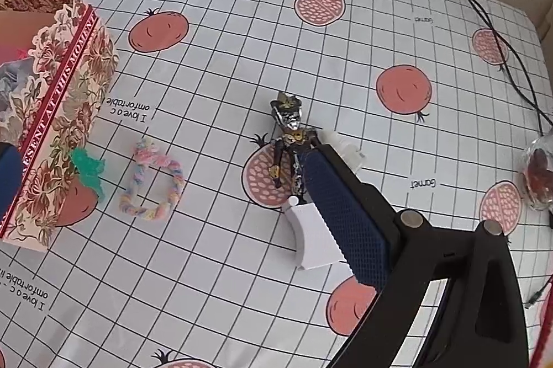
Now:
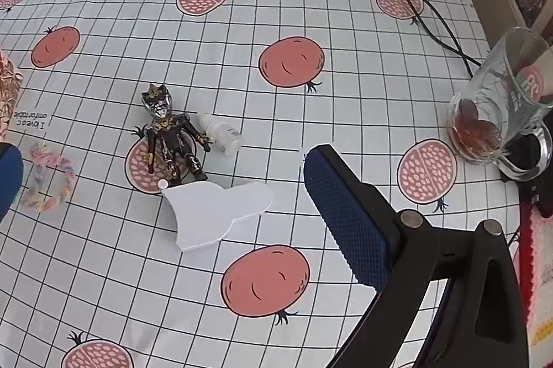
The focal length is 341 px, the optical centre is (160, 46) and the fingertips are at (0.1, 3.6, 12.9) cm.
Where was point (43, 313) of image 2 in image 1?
[126, 328]
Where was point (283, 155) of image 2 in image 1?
[395, 181]
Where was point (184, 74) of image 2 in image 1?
[306, 86]
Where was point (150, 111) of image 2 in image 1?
[280, 121]
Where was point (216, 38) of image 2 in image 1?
[336, 53]
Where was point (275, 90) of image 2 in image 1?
[390, 115]
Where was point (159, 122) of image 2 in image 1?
[292, 135]
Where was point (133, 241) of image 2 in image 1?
[245, 258]
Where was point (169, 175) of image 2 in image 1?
[296, 191]
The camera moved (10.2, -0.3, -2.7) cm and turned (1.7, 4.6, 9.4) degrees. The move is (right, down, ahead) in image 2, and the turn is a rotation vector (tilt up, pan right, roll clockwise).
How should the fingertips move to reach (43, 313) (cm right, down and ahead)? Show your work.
Match in image 1: (126, 328)
Lens distortion: too large to triangulate
Depth ≈ 22.7 cm
Right of the camera ≈ -10.7 cm
Down from the camera ≈ 24.4 cm
From the fingertips = (right, down, depth) - fingertips = (-10.7, 24.4, 22.7) - (0.1, 3.6, 12.9) = (-10.8, 20.8, 9.8) cm
Between the fingers? no
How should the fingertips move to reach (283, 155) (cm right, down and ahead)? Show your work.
Match in image 1: (395, 181)
Lens distortion: too large to triangulate
Depth ≈ 27.9 cm
Right of the camera ≈ 11.0 cm
Down from the camera ≈ 9.7 cm
From the fingertips = (right, down, depth) - fingertips = (11.0, 9.7, 27.9) - (0.1, 3.6, 12.9) = (10.9, 6.1, 15.0) cm
Between the fingers? no
